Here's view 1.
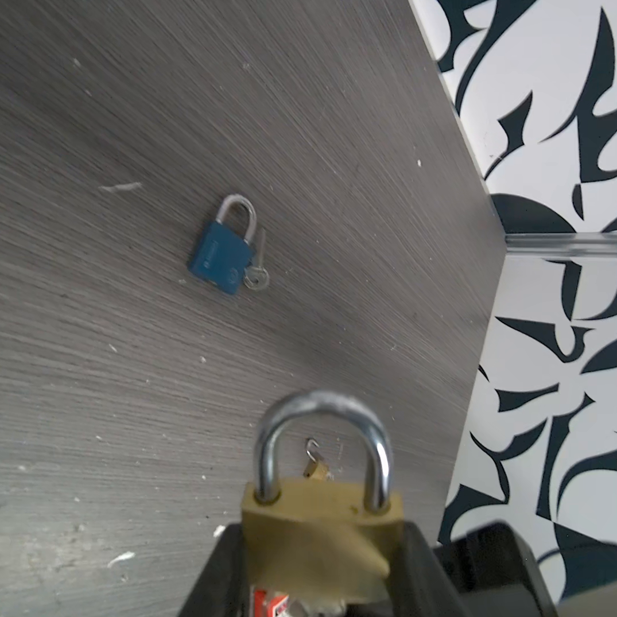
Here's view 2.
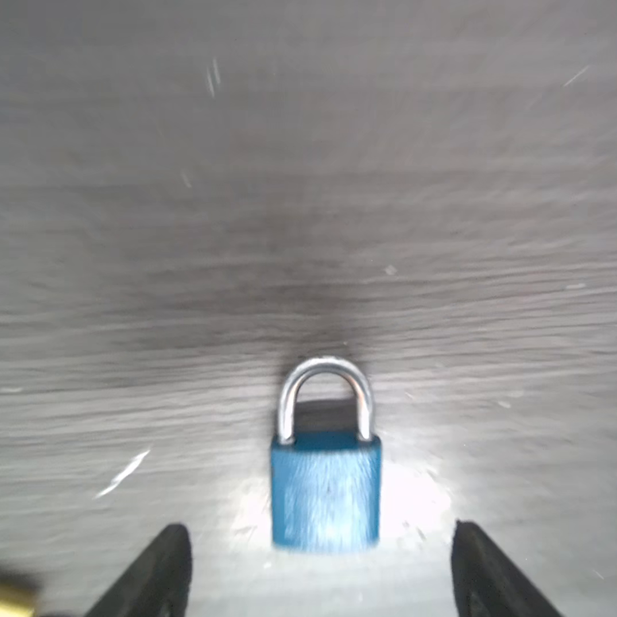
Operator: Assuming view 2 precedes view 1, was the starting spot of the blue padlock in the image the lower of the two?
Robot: Yes
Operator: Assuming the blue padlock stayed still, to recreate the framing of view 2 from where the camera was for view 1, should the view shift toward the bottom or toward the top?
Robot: Toward the top
